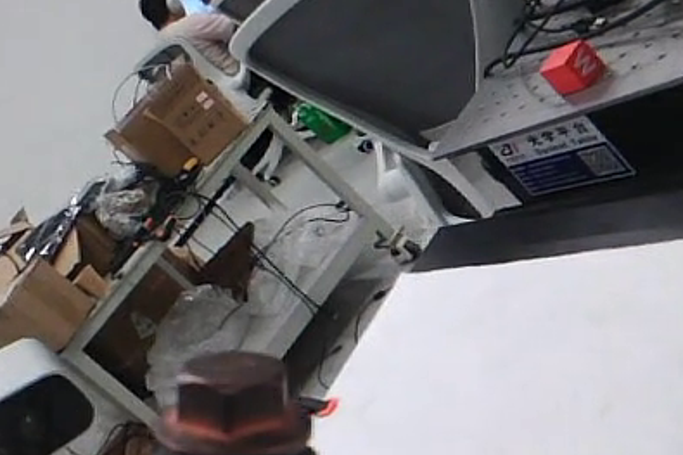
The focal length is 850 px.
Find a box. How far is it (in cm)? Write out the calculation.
Pixel: (42, 307)
Edges: (5, 294), (67, 345)
Size in the image = √((67 − 5)² + (345 − 294)²) = 80 px
Actual size ≈ 21.0 cm
Depth = focal length × actual size ÷ size in the image = 850 × 21.0 ÷ 80 = 223.1 cm
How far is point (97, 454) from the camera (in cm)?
256.8
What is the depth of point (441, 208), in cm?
147.0
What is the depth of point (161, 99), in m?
2.516
